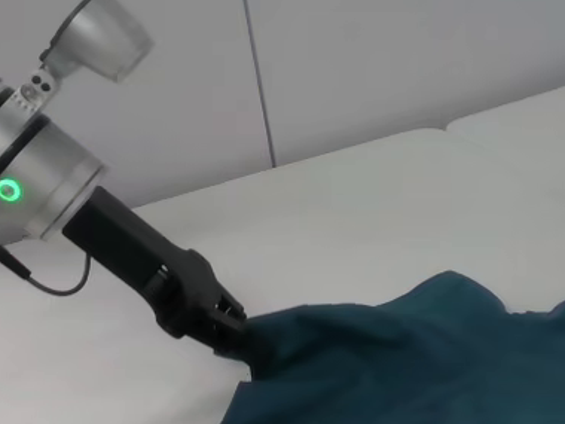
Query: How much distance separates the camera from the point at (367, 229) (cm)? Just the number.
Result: 73.1
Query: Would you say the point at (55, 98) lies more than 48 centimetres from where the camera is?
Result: yep
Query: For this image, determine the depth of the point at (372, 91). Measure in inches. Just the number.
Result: 34.9
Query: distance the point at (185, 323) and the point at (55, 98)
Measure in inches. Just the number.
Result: 12.8
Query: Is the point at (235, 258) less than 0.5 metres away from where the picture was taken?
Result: nope
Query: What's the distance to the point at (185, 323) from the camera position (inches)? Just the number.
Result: 21.7
